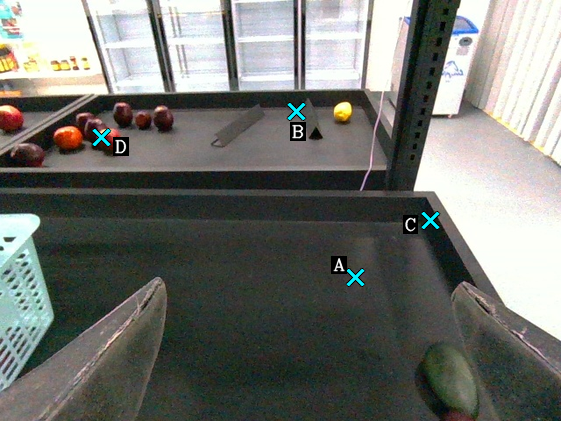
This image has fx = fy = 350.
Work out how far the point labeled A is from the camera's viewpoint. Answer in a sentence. The point labeled A appears at a camera distance of 65.2cm.
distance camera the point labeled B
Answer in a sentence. The depth of the point labeled B is 143.9cm.
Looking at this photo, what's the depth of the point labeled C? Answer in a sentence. The distance between the lens and the point labeled C is 73.2cm.
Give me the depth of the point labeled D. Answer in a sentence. In this image, the depth of the point labeled D is roughly 111.9cm.
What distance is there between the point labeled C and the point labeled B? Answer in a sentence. The vector from the point labeled C to the point labeled B has a length of 86.7cm.
